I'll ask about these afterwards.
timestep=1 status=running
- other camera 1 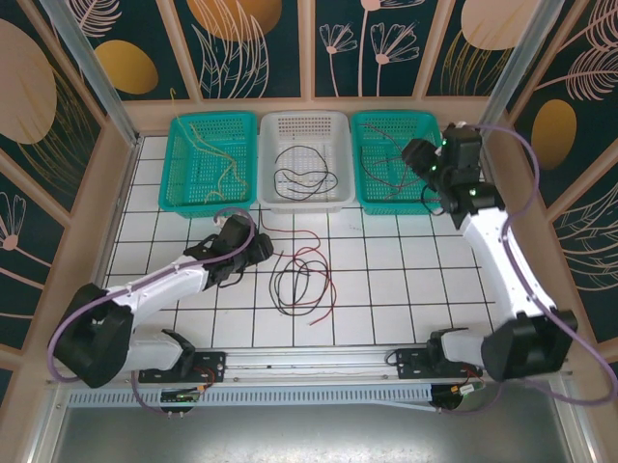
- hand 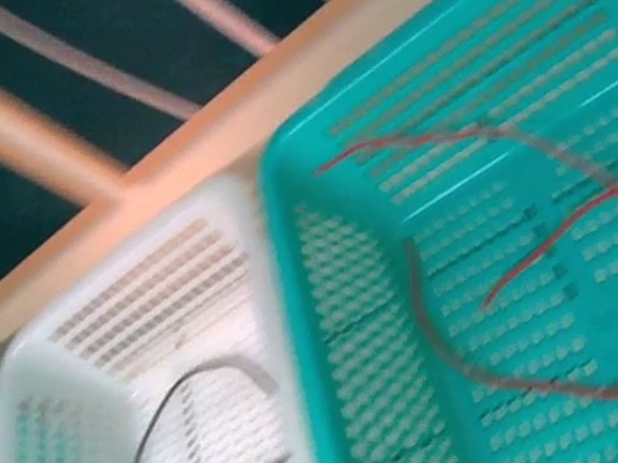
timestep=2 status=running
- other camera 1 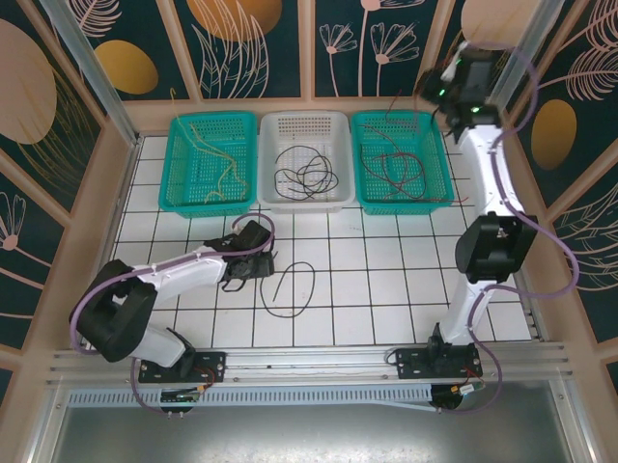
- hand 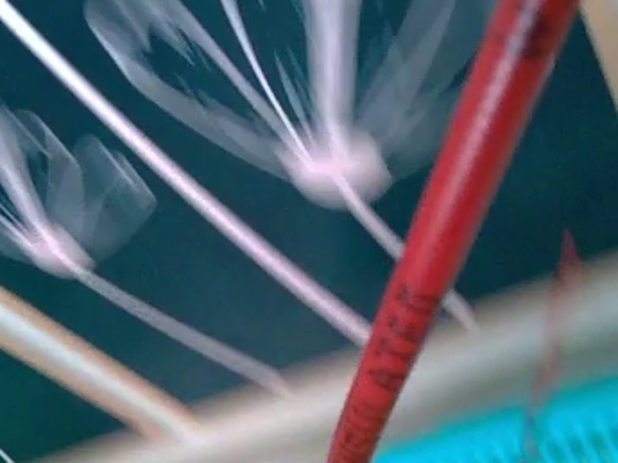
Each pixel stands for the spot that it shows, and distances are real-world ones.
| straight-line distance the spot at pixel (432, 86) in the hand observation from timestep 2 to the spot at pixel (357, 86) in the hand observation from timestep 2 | 3 centimeters |
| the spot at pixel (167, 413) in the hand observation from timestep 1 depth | 56 centimeters |
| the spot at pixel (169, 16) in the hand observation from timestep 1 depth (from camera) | 45 centimeters |
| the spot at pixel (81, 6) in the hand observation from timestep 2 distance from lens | 26 centimeters |
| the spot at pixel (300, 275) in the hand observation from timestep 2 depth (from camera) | 37 centimeters |
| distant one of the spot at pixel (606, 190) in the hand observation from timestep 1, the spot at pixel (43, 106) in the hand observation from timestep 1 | the spot at pixel (43, 106) in the hand observation from timestep 1 |
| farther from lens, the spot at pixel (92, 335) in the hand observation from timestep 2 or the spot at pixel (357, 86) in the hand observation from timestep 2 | the spot at pixel (92, 335) in the hand observation from timestep 2 |
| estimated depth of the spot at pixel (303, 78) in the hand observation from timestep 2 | 28 centimeters |
